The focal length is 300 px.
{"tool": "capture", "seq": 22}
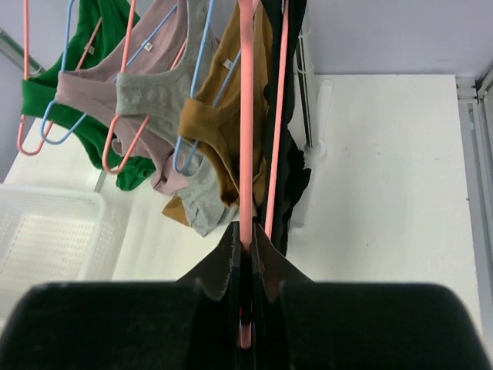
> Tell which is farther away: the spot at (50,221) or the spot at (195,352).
The spot at (50,221).
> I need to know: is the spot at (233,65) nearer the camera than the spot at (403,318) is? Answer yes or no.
No.
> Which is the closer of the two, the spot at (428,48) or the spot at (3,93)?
The spot at (428,48).
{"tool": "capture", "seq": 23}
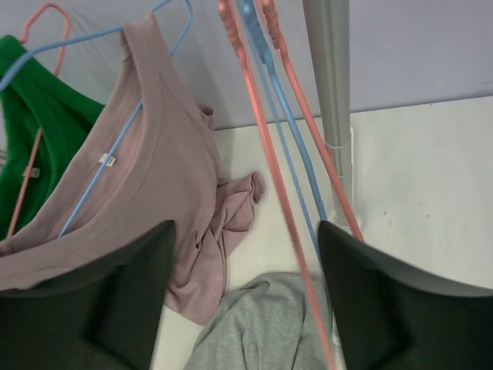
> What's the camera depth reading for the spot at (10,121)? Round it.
0.33 metres.
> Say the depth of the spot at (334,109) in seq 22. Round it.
0.69 metres.
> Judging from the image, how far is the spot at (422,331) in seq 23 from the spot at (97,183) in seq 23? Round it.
0.34 metres.
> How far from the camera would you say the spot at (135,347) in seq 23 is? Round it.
0.10 metres.
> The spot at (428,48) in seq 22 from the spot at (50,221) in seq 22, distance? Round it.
0.94 metres.
